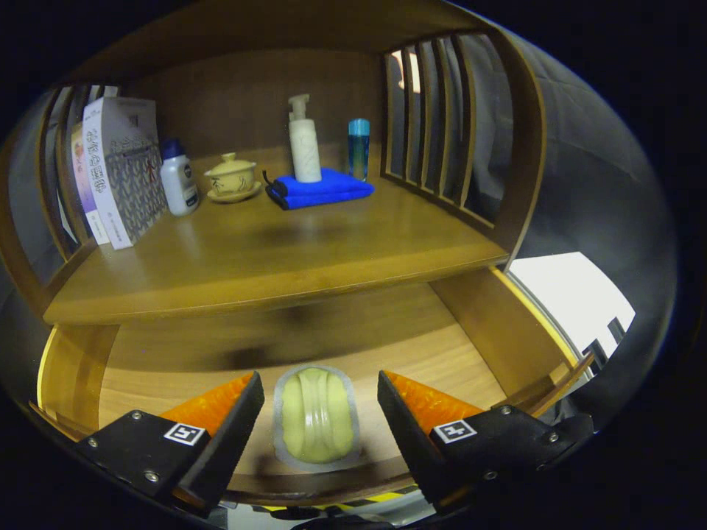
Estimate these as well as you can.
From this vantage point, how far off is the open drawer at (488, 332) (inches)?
9.1 in or so.
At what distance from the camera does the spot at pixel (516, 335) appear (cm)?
The camera is 19.0 cm from the spot at pixel (516, 335).
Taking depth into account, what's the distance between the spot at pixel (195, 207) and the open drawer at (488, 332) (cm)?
43.6 cm or so.
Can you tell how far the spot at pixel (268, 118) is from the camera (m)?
Estimated at 0.343 m.
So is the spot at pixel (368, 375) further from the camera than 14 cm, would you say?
yes
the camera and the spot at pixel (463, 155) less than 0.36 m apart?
yes
